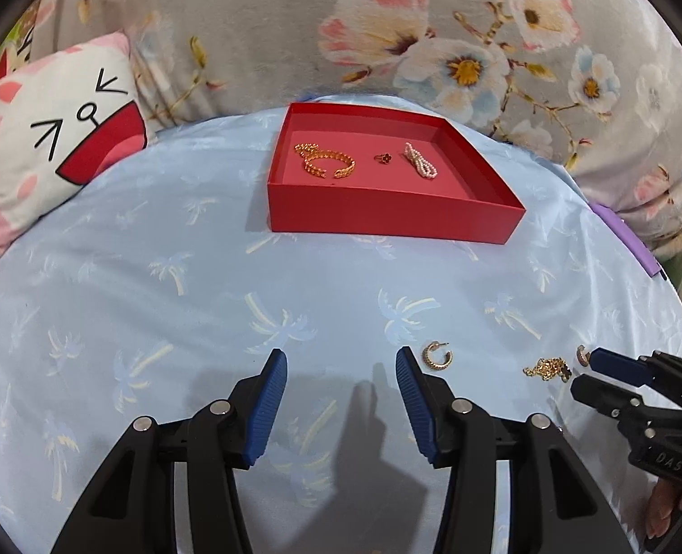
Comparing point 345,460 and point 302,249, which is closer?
point 345,460

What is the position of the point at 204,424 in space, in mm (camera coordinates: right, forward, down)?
(-39, 65, 42)

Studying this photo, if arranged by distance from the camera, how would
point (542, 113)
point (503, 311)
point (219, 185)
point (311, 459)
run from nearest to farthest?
point (311, 459) < point (503, 311) < point (219, 185) < point (542, 113)

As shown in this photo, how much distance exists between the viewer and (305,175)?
0.966 feet

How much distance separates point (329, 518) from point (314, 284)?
14.5 cm

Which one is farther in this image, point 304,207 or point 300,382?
point 304,207

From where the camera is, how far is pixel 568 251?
0.895 feet

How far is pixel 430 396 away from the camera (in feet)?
0.27

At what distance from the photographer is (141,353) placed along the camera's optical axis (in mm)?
132

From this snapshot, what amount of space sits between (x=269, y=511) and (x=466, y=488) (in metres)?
0.09

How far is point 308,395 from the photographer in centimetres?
13.2

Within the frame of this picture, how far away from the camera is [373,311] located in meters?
0.18

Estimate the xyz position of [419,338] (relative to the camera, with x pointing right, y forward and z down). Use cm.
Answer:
(4.9, 16.6, 3.8)

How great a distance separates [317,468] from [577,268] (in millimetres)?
347

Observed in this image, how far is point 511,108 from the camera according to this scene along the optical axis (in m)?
0.40

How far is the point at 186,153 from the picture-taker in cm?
32.7

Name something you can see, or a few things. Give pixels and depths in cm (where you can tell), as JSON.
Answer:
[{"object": "black clover pendant", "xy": [566, 370], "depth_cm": 14.8}, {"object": "gold chain bracelet", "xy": [325, 161]}, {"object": "gold hoop earring", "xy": [438, 355]}, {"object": "small dark ring", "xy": [384, 158]}, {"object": "red tray", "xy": [385, 214], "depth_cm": 22.3}, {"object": "white cat cushion", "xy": [56, 138]}]

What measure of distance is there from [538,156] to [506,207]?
407 mm
